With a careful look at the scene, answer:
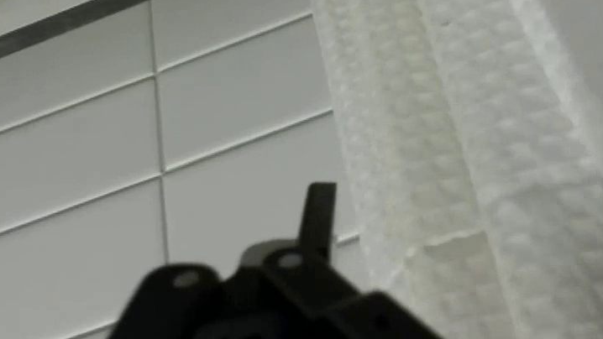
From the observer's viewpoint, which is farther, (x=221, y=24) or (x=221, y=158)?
(x=221, y=24)

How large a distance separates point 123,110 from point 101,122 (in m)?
0.014

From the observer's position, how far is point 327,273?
117mm

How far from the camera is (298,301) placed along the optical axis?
0.107 meters

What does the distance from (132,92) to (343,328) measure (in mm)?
298

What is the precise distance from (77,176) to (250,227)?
11.2 centimetres

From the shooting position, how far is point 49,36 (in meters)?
0.346

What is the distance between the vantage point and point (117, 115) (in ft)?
1.177

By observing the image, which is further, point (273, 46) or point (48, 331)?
point (273, 46)

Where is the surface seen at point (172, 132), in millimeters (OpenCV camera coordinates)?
(-68, -20, 340)

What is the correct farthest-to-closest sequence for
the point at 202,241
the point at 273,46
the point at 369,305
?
1. the point at 273,46
2. the point at 202,241
3. the point at 369,305

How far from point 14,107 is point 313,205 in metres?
0.296

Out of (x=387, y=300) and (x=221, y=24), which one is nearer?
(x=387, y=300)

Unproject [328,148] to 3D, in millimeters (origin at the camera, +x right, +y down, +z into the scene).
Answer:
(14, -11, 302)

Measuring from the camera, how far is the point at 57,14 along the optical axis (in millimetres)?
334

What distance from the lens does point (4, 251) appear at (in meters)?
0.337

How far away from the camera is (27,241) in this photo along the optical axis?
1.102ft

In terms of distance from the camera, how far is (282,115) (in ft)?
1.051

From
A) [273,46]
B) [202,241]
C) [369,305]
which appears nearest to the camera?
[369,305]

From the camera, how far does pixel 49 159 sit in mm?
359

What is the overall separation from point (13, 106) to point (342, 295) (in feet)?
1.090

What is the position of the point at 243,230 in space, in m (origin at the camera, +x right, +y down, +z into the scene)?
(-0.027, 0.028, 0.294)
